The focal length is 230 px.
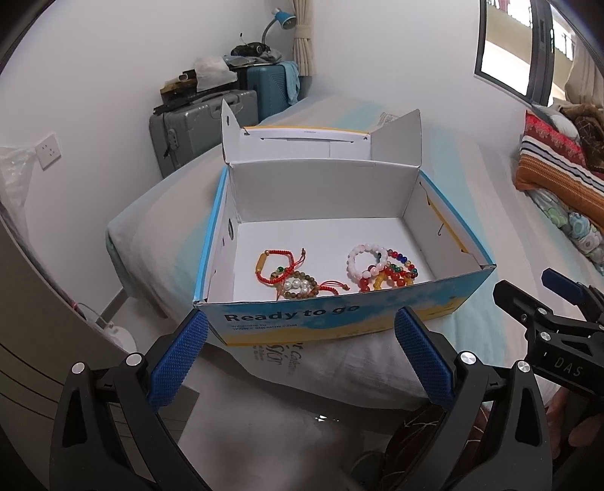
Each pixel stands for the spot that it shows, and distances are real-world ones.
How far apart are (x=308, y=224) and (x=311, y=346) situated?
217 millimetres

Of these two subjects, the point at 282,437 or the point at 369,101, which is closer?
the point at 282,437

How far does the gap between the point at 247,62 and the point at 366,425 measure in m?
1.554

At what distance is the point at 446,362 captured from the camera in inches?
2.45

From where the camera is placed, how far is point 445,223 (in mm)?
311

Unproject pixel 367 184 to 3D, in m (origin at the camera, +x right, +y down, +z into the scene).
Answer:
(0.116, -0.110, 0.383)

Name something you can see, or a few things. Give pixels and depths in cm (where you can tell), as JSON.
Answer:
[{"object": "wall socket", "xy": [47, 150]}, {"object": "open cardboard box", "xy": [339, 321], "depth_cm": 23.0}, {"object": "pink bead bracelet", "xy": [366, 257]}]

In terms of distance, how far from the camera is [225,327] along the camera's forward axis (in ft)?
0.697

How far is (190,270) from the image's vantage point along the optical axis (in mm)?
347

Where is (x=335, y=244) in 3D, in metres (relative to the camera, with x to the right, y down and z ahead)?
(0.058, -0.007, 0.386)

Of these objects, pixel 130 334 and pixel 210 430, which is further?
pixel 130 334

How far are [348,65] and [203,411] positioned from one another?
1793 millimetres

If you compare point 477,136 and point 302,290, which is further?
point 477,136

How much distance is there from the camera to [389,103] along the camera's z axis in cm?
109.1

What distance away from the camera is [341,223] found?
42.2 cm

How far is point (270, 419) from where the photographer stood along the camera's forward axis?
0.605 metres

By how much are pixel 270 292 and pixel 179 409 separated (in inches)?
23.37

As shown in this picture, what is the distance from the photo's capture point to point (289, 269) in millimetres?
334
